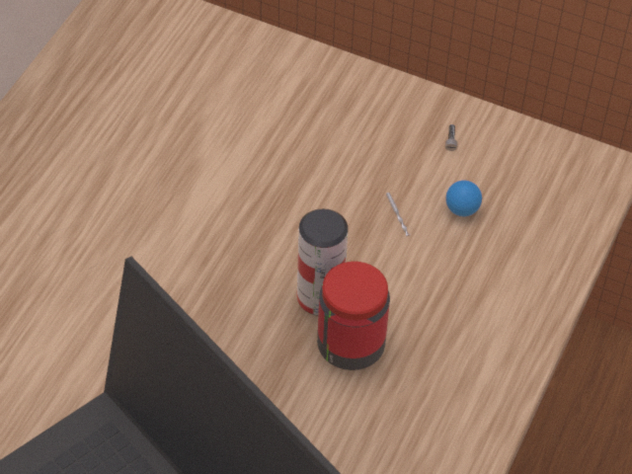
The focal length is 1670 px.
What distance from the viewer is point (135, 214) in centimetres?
196.1

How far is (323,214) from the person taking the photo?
5.893 ft

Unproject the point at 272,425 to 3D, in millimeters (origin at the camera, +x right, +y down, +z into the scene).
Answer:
(-41, 176, 1559)

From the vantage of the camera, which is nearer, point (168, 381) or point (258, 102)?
point (168, 381)

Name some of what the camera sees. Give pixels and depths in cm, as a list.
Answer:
- ball (463, 197): 194.0 cm
- can (319, 253): 178.3 cm

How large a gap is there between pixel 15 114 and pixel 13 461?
0.500 meters

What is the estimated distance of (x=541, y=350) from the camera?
73.12 inches

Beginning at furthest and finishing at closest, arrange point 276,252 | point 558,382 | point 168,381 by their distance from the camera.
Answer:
point 558,382
point 276,252
point 168,381

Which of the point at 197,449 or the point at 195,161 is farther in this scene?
the point at 195,161

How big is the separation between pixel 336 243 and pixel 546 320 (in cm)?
27.5

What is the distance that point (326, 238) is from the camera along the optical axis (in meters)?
1.776

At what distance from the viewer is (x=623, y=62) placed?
2373mm

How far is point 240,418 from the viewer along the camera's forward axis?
1598 mm

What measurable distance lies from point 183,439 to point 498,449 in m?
0.339

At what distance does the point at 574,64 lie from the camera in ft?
7.934

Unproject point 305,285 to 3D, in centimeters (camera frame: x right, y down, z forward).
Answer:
(-1.1, 5.4, 184.0)

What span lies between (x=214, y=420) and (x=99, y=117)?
556 millimetres

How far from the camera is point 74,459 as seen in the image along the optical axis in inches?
68.60
